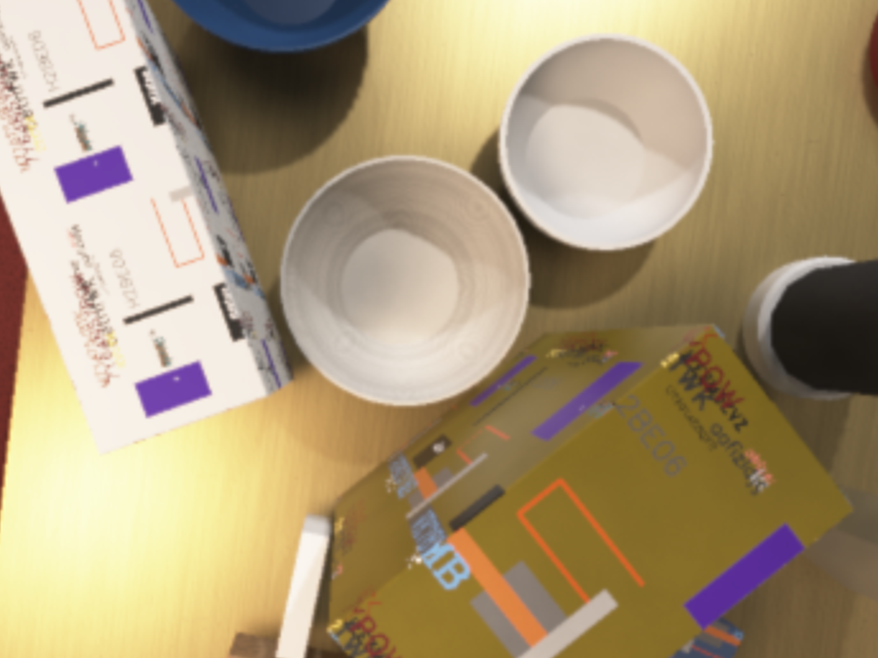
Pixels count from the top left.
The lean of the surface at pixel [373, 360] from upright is 44°.
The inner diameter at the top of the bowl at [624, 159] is 11.9 centimeters.
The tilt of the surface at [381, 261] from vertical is 90°.
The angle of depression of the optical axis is 83°.
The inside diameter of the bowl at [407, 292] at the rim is 13.8 centimeters.
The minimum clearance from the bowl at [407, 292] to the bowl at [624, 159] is 1.2 centimeters.
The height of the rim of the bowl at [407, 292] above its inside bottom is 4.2 centimeters.
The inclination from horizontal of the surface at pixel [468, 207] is 54°.
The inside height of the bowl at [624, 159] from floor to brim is 3.8 centimeters.
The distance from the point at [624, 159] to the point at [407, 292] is 16.2 centimeters.
